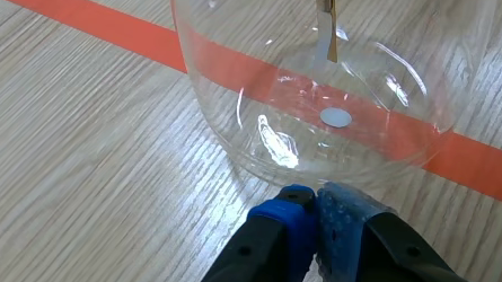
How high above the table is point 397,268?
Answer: 5.3 cm
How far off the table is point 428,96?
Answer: 0.0 cm
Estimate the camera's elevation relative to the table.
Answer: 13.7 cm
